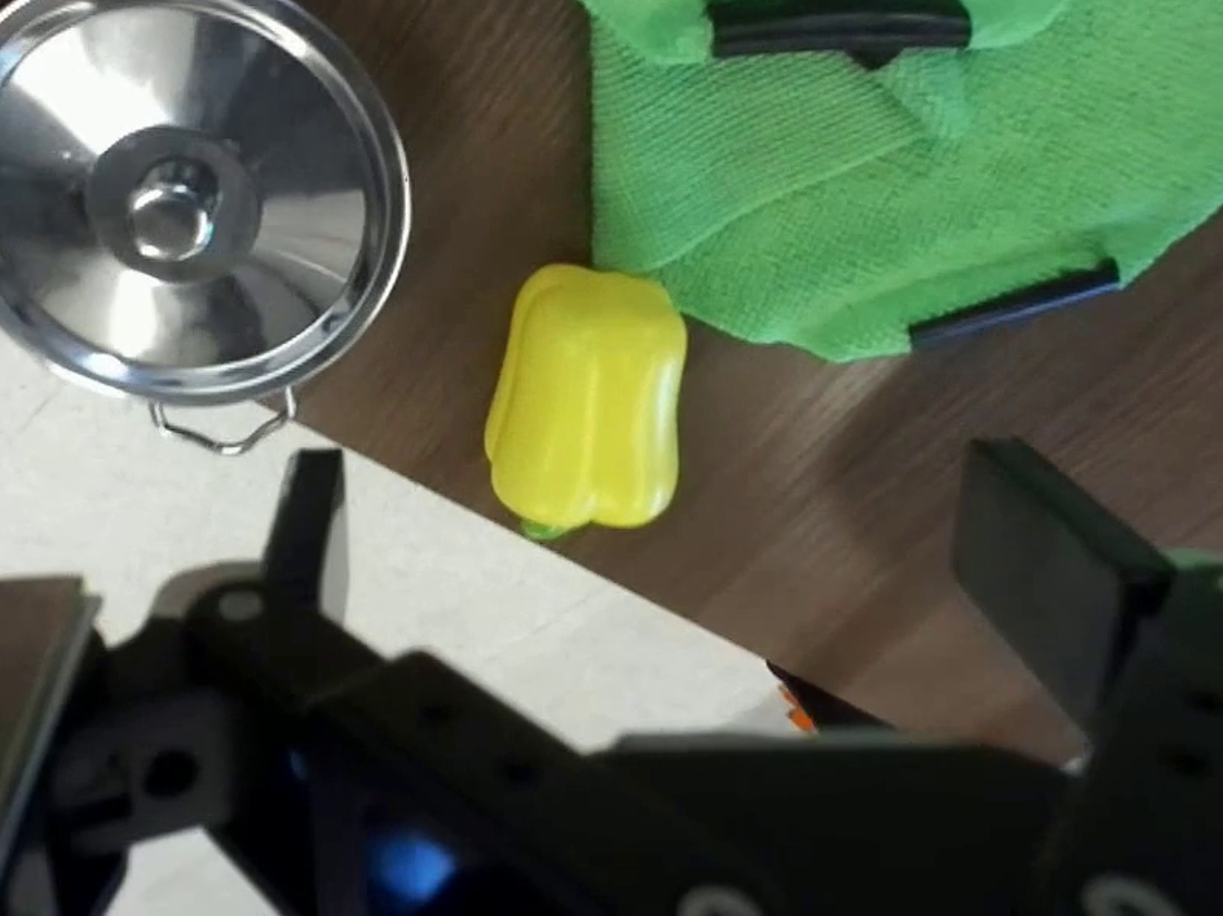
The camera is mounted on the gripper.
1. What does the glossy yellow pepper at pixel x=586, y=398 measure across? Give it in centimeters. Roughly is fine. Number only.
4
